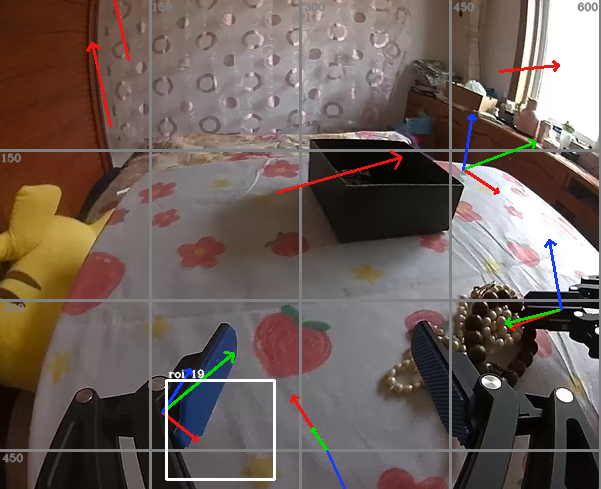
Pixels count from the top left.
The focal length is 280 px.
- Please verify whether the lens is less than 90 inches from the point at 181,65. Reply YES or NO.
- YES.
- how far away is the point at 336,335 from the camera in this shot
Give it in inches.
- Approximately 6.9 inches.
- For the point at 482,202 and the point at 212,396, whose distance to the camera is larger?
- The point at 482,202.
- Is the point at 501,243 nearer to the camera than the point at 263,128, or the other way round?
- The point at 501,243.
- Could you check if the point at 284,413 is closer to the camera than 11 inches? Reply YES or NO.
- YES.
